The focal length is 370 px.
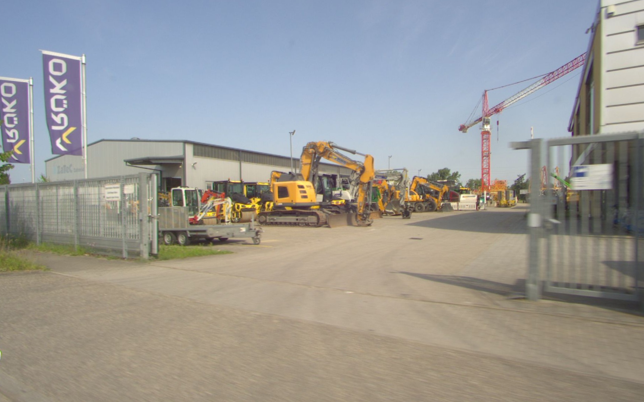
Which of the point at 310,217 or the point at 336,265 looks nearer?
the point at 336,265

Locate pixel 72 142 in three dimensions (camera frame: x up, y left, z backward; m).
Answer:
(1.79, 7.99, -11.84)

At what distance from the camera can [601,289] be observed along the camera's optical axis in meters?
5.59

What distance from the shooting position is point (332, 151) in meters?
20.8

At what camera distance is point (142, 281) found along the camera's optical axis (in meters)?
6.95

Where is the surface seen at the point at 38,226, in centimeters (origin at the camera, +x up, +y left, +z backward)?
(-81, 931, -1211)

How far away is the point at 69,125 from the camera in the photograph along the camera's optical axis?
463 inches

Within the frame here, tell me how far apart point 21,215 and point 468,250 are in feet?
51.4

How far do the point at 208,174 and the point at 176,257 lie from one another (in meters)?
35.3

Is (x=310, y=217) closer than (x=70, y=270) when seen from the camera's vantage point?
No

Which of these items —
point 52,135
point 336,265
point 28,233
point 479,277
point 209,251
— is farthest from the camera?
point 28,233

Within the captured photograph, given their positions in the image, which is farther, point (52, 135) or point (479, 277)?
point (52, 135)

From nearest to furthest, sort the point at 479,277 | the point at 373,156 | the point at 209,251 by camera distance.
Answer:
the point at 479,277
the point at 209,251
the point at 373,156

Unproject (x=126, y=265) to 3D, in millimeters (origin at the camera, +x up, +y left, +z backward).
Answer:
(-1449, 4599, -8628)

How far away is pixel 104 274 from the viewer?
24.9ft

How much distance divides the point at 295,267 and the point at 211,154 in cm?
3825

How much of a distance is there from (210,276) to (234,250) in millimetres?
3563

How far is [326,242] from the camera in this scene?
1288 centimetres

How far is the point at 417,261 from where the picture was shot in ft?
28.8

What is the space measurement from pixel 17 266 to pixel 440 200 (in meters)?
37.2

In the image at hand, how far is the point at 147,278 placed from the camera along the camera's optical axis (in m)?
7.24

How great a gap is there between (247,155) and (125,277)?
139 feet

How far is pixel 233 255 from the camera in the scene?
10.0 metres
